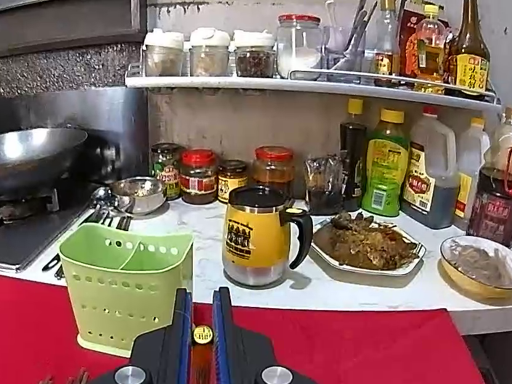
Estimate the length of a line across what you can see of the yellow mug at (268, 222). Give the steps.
Actual size ≈ 14.4 cm
Endpoints: (265, 285), (270, 188)
Size in pixels = √((270 - 265)² + (285 - 188)²) = 97 px
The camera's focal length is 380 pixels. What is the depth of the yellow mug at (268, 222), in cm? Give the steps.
Depth = focal length · actual size / size in pixels = 380 · 14.4 / 97 = 56.4 cm
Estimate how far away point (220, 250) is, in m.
0.674
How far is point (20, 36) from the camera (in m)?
0.815
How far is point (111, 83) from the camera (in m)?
0.862
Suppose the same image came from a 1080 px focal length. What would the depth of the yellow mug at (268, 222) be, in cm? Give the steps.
Depth = focal length · actual size / size in pixels = 1080 · 14.4 / 97 = 160.3 cm
